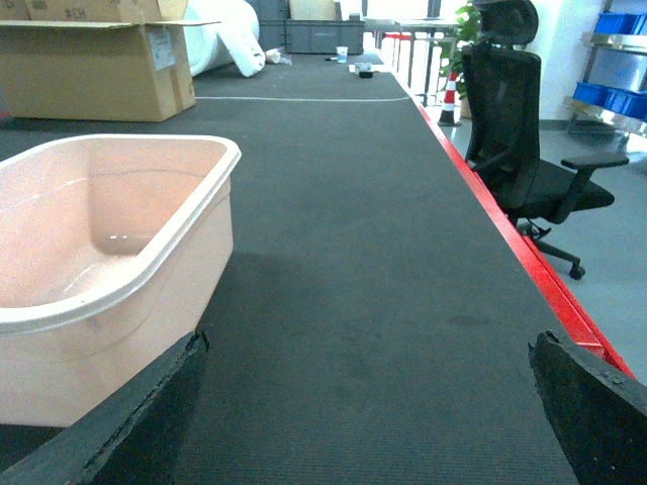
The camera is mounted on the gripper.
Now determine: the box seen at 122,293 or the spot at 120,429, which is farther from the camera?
The box seen at 122,293

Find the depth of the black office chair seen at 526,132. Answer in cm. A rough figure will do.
Around 148 centimeters

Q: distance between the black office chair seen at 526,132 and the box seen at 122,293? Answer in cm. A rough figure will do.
Around 157 centimeters

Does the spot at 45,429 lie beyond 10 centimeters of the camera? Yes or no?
Yes

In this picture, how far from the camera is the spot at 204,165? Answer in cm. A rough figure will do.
Around 49 centimeters

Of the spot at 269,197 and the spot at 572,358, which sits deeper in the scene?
The spot at 269,197

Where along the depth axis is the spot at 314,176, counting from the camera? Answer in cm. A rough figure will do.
Around 81 centimeters

